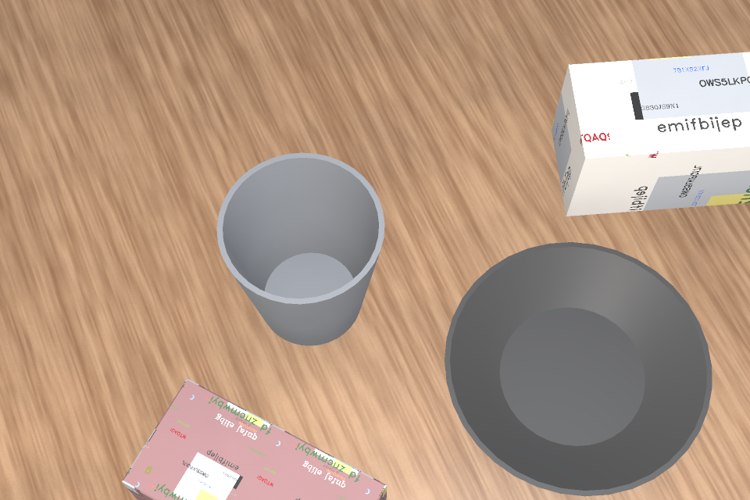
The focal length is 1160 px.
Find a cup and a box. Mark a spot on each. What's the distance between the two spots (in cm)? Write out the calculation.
Cup: at (302, 243), depth ≈ 68.5 cm
Box: at (654, 133), depth ≈ 64.7 cm
Difference in the image plane ≈ 20.8 cm
Depth difference = 68.5 − 64.7 = 3.8 cm
Total distance = √(difference in the image plane² + depth difference²) = √(20.8² + 3.8²) = 21.1 cm
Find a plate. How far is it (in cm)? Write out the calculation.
Location: (578, 369)
Opposite edges: (445, 369), (711, 369)
Apparent size = 711 − 445 = 266 px
Physical size ≈ 14.8 cm
Distance from the camera = focal length × physical size ÷ apparent size = 1160 × 14.8 ÷ 266 = 64.5 cm
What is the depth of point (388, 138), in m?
0.73
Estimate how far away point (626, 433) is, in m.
0.65
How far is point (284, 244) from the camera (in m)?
0.68
